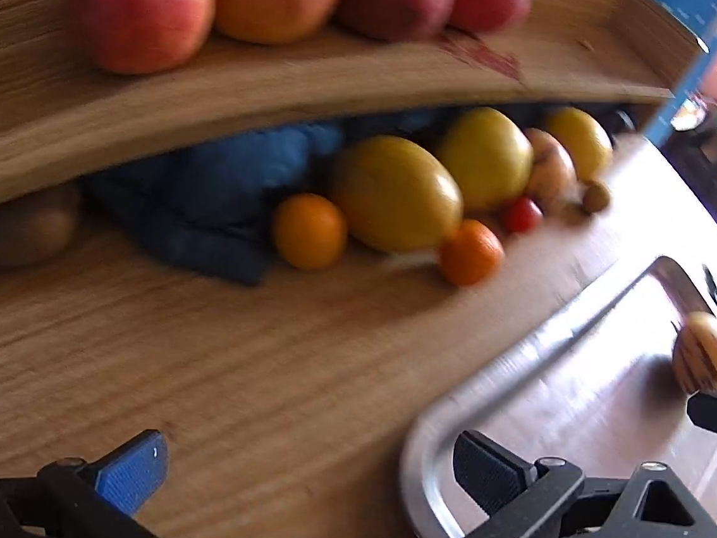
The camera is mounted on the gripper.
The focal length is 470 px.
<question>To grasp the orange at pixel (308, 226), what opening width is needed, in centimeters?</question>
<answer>3.3 centimeters</answer>
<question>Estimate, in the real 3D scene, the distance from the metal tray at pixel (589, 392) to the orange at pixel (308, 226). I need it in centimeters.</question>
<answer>17.3 centimeters</answer>
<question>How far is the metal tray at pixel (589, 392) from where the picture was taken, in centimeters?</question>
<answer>22.0 centimeters</answer>
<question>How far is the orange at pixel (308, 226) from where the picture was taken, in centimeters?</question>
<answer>20.1 centimeters</answer>
